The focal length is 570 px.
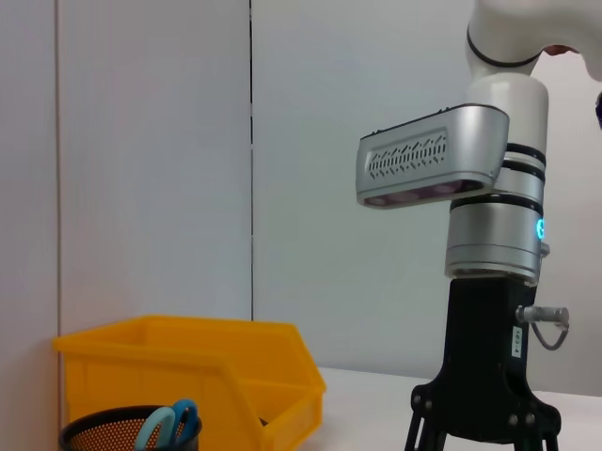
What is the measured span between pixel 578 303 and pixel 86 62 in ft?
6.987

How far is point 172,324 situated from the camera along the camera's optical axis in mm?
630

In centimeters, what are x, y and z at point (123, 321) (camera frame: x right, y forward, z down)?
(-18.1, 61.2, 10.0)

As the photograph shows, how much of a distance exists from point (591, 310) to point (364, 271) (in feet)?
5.514

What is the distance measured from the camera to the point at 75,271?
1.857ft

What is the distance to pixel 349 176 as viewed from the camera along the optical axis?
2.816 feet

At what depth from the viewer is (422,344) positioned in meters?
0.840

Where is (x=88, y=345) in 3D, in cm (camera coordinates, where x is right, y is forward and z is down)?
(-18.2, 51.2, 10.4)

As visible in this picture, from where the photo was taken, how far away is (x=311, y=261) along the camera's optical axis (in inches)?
34.83

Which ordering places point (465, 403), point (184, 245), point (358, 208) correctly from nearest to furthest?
point (465, 403)
point (184, 245)
point (358, 208)

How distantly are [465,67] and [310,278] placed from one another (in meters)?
0.379

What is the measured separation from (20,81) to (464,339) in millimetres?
422

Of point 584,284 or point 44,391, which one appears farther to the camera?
point 584,284

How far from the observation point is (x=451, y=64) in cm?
80.8

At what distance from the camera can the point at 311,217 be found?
34.67 inches

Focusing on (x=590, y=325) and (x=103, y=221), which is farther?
(x=590, y=325)

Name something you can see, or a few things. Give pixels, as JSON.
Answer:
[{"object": "black mesh pen holder", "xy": [113, 431]}]

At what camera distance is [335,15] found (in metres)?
0.852
